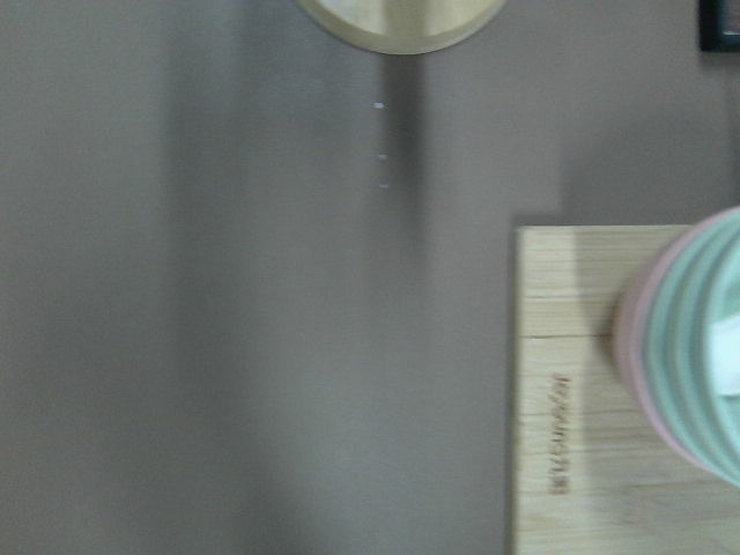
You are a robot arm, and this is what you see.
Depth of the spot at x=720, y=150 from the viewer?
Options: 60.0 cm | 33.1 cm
33.1 cm
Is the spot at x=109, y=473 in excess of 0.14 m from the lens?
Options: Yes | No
Yes
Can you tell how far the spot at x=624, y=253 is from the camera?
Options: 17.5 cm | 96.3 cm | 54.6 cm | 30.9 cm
30.9 cm
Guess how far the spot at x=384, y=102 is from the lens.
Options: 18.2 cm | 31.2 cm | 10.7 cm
31.2 cm
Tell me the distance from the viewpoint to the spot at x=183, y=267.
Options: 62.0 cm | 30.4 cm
30.4 cm
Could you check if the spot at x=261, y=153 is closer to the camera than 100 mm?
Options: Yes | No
No
